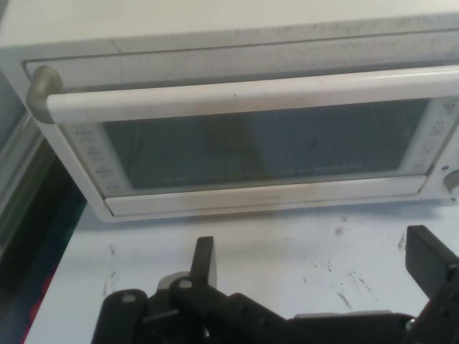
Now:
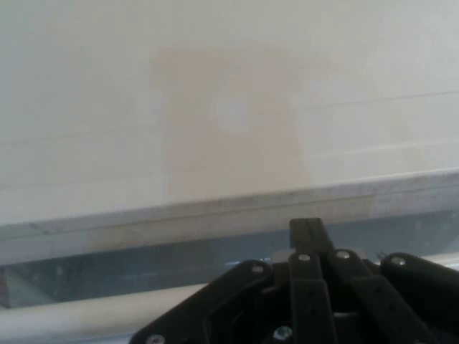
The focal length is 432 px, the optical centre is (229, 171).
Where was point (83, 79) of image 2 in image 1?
out of view
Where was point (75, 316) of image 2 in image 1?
[138, 96]
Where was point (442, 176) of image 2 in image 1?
[396, 20]
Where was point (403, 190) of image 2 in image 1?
[369, 34]
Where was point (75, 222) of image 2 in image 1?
[140, 42]
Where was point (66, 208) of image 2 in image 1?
[134, 31]
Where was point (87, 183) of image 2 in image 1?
[148, 19]
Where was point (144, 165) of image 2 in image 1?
[186, 11]
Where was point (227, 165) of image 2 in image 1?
[244, 11]
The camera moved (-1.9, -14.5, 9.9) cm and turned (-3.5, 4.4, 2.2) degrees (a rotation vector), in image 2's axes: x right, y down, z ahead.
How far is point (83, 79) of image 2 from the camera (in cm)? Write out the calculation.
Match in image 1: out of view, so can't triangulate
Depth by eye ≈ 27.0 cm
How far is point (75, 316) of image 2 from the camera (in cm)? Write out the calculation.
Match in image 1: (138, 96)
Lens distortion: small
Corrected for the turn = (138, 96) rotated by (3.5, -4.4, -2.2) degrees = (98, 71)
Disparity in y = 71 - 316 = -245 px
Pixels from centre = 71 - 171 = -100 px
Depth = (focal length * move down - pixels from centre * move ahead) / disparity = (432 * (-14.5) - (-100) * 9.9) / (-245) = (-6264 - (-990)) / (-245) = -5274 / (-245) = 21.5 cm
